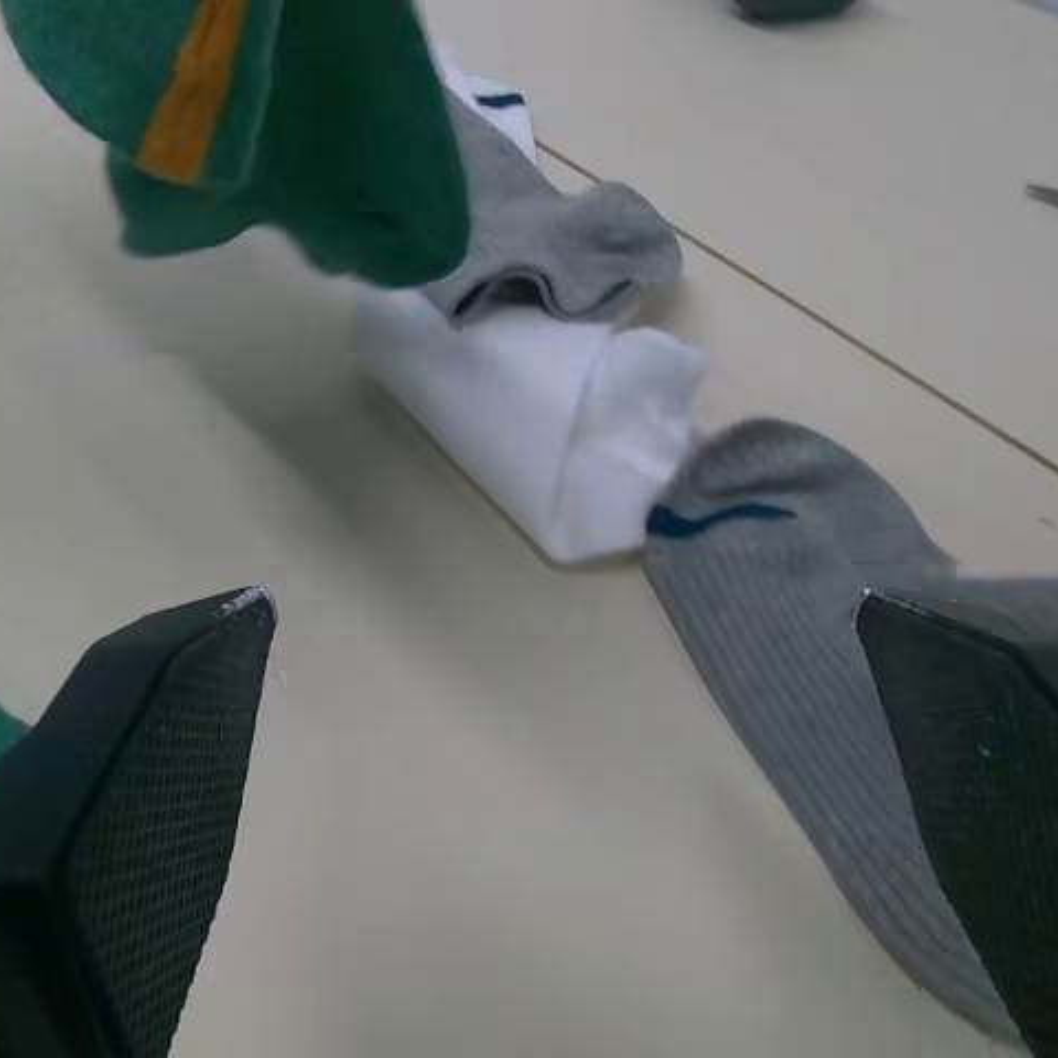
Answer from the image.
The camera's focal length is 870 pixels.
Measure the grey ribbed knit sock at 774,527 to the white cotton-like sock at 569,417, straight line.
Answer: 2.4 inches
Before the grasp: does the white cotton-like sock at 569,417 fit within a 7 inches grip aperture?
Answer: Yes
